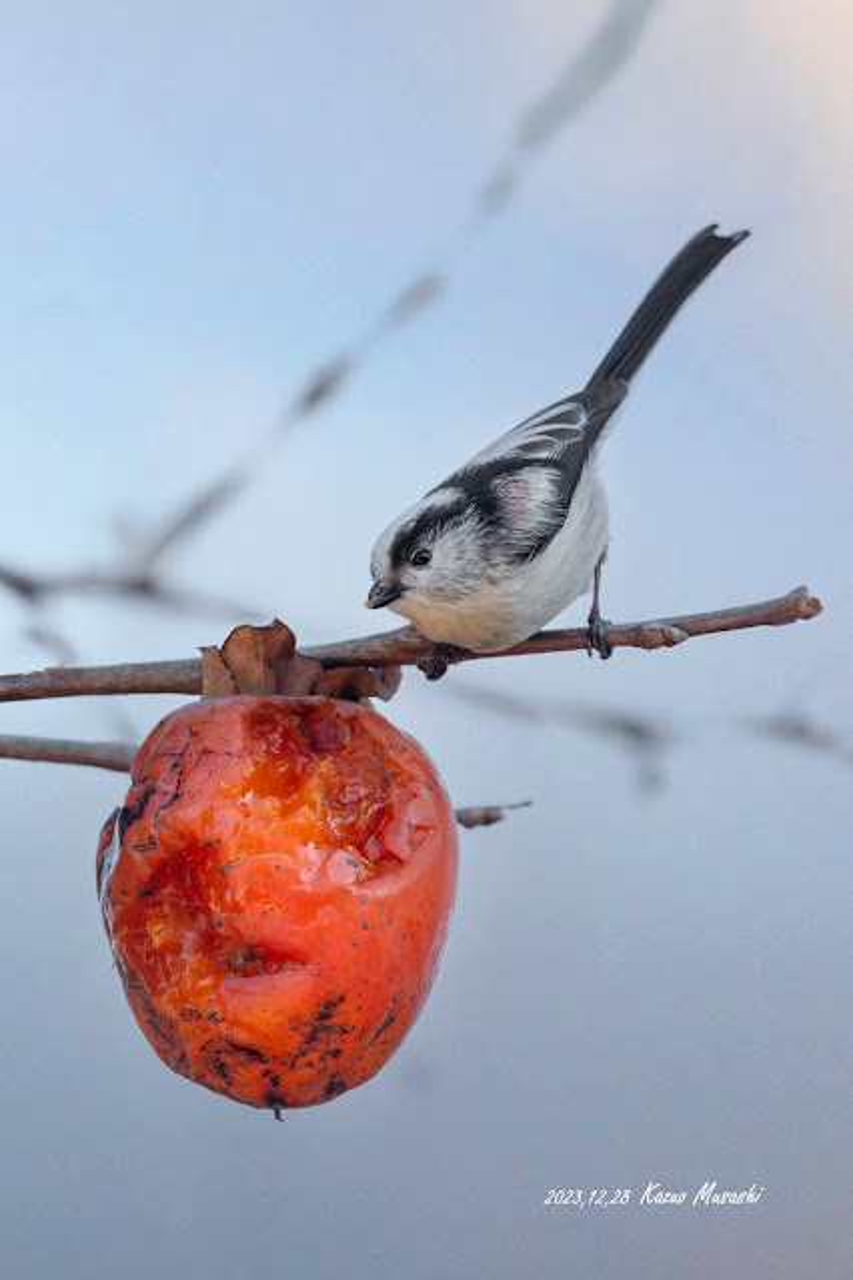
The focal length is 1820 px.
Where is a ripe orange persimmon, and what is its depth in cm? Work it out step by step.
Position in the image: (279, 892)
Opposite edges: (267, 1104), (287, 700)
Size in pixels = √((287 − 267)² + (1104 − 700)²) = 404 px
Real size ≈ 7.3 cm
Depth = focal length × real size ÷ size in pixels = 1820 × 7.3 ÷ 404 = 32.9 cm
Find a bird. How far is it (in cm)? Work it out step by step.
Position in the image: (527, 503)
Opposite edges: (427, 672), (739, 231)
Size in pixels = √((739 − 427)² + (672 − 231)²) = 540 px
Real size ≈ 13.2 cm
Depth = focal length × real size ÷ size in pixels = 1820 × 13.2 ÷ 540 = 44.5 cm
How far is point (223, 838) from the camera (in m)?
0.32
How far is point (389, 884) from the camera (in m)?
0.33
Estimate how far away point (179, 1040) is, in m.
0.33
